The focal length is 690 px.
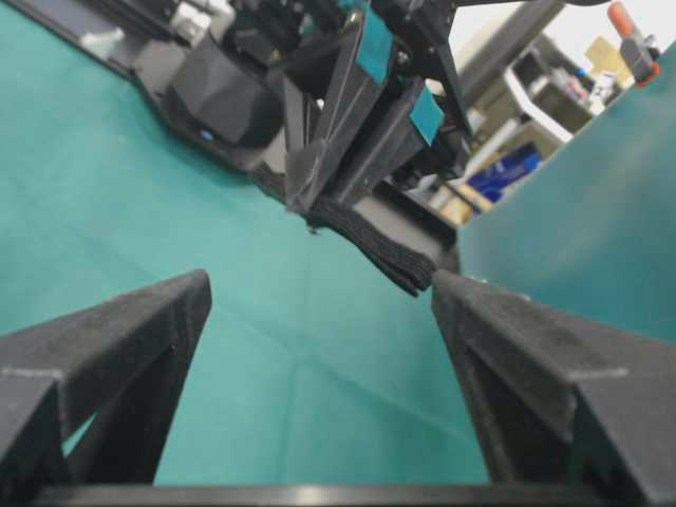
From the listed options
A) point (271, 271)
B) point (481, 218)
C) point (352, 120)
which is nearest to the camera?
point (352, 120)

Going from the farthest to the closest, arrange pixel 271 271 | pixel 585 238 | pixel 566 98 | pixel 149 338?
pixel 566 98, pixel 585 238, pixel 271 271, pixel 149 338

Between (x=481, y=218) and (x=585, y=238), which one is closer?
(x=585, y=238)

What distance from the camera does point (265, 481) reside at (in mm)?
461

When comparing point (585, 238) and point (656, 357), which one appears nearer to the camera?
point (656, 357)

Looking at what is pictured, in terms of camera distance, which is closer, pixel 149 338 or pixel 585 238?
pixel 149 338

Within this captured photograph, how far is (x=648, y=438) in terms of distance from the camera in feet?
0.26

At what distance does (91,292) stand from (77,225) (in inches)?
2.57

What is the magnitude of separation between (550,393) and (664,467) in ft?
0.07

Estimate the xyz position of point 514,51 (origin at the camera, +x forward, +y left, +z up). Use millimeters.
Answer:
(2642, -700, 821)

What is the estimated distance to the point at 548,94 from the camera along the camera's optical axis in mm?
2484

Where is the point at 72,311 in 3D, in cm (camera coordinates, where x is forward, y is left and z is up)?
(45.3, 17.2, -3.1)

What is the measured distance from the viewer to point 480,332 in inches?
4.99

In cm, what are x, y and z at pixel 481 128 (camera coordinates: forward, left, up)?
(295.3, -63.7, 58.6)

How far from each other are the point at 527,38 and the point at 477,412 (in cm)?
272.3

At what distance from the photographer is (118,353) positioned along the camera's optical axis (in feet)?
0.33

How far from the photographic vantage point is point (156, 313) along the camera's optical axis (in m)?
0.12

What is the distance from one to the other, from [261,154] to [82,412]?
669mm

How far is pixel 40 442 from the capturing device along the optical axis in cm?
7.9

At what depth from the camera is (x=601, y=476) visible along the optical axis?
83 millimetres

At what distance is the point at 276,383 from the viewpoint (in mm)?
535

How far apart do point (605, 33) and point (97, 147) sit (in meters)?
3.03

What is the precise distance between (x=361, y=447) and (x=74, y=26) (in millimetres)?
521
